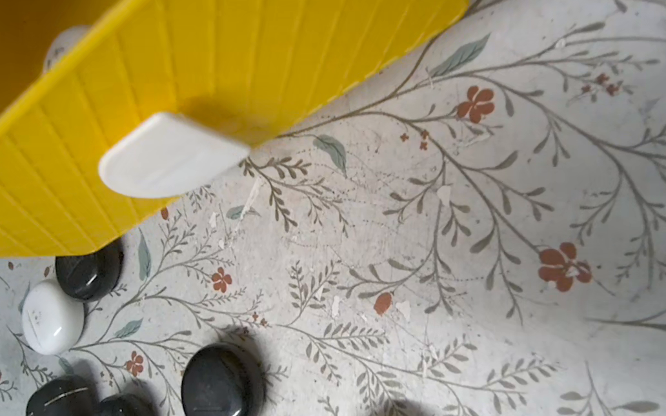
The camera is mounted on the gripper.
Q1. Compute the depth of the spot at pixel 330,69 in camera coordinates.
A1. 13.3 cm

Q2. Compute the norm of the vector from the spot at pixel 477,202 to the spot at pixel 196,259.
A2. 17.0 cm

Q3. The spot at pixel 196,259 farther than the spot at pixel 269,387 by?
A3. 3.9 cm

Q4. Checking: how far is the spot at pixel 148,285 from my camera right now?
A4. 28.8 cm

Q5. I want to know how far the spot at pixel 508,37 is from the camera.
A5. 19.6 cm

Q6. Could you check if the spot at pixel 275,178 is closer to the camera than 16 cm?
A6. no

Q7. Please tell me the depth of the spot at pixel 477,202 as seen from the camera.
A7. 19.1 cm

